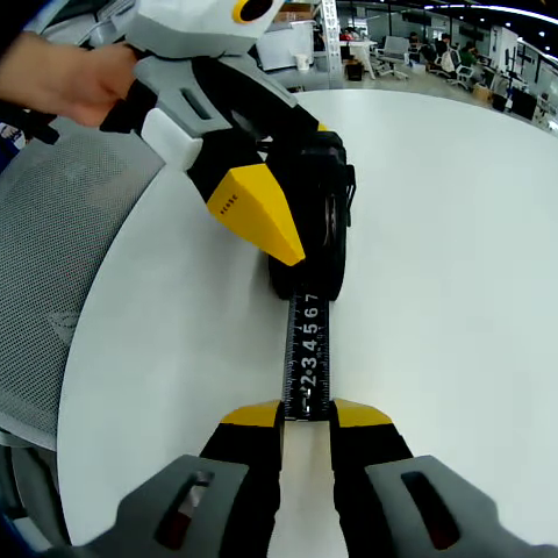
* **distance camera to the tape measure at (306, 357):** 117 mm.
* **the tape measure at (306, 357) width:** 22 mm.
